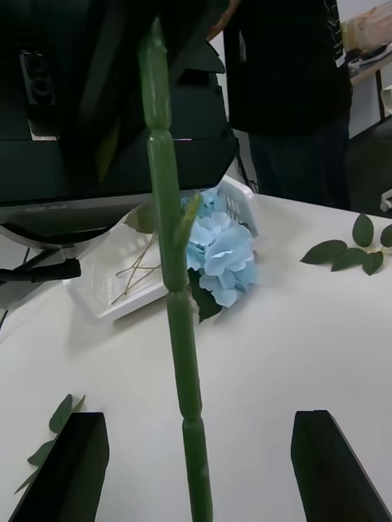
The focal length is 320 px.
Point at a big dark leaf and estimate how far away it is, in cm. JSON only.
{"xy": [327, 250], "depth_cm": 51.4}
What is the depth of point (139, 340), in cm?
53.4
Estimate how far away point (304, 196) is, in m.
0.902
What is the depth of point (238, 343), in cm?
44.1
